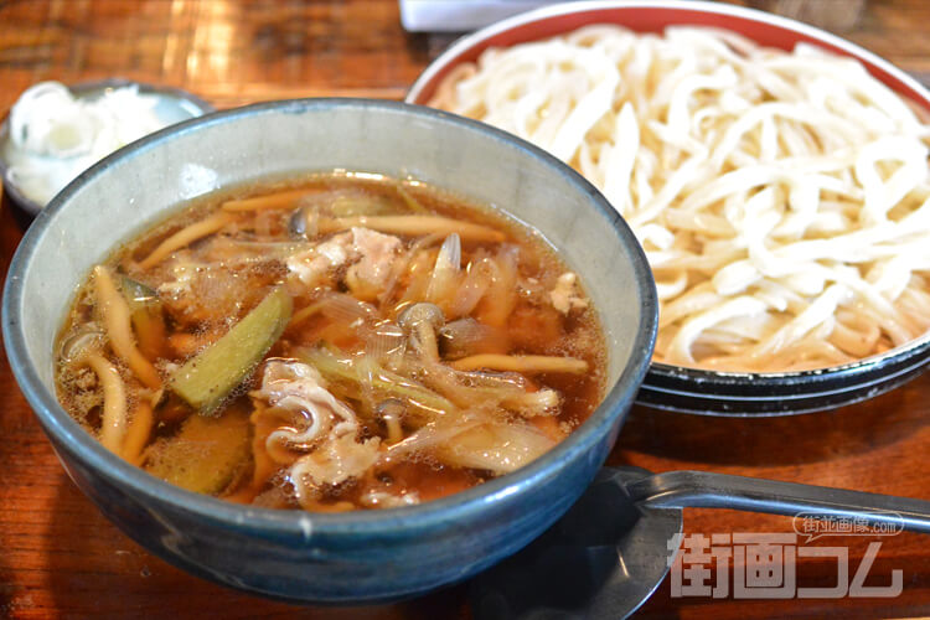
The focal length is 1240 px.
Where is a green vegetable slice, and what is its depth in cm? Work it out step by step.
Location: (232, 355)
Endpoints: (185, 399), (290, 299)
Apparent size = √((290 - 185)² + (399 - 299)²) = 145 px
Physical size ≈ 3.8 cm
Depth = focal length · physical size / apparent size = 1240 · 3.8 / 145 = 32.5 cm
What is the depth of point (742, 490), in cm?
30.8
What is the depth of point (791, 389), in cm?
36.8
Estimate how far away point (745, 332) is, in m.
0.42
